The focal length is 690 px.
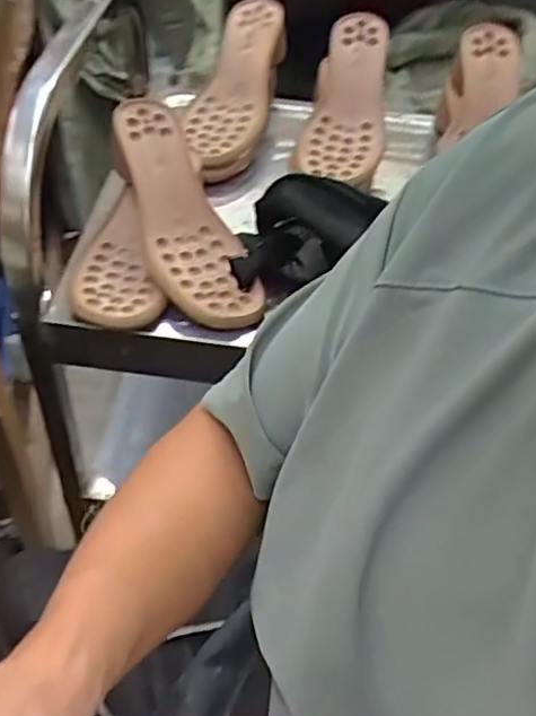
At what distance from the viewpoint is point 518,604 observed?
0.796 feet

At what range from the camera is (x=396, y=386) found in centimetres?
29.4

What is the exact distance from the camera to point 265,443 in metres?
0.38

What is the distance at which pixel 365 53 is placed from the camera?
81.9 centimetres

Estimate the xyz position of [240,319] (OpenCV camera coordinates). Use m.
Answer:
(-0.024, -0.033, 0.601)

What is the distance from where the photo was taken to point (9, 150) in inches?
23.31

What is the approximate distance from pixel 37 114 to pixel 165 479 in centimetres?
35.5

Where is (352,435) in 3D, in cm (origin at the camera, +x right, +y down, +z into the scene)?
(3.8, 3.5, 31.3)

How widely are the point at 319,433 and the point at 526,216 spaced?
0.434 ft

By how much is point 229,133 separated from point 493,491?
62.0 centimetres

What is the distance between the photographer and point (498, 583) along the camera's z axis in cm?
24.8

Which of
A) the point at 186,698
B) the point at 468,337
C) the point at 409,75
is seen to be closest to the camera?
the point at 468,337

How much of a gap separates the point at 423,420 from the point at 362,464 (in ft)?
0.13

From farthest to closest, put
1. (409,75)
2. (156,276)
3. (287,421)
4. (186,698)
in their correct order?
(409,75) > (156,276) > (186,698) > (287,421)

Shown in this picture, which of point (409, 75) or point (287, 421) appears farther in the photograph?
point (409, 75)

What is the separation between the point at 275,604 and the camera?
1.123ft

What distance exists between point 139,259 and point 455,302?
418 millimetres

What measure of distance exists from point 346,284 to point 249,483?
0.13 m

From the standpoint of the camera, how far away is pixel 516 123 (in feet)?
0.94

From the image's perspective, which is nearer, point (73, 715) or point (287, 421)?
point (73, 715)

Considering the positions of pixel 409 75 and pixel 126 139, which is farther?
pixel 409 75

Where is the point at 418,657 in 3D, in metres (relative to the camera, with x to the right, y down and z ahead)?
(0.060, 0.120, 0.273)

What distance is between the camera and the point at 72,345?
23.84 inches
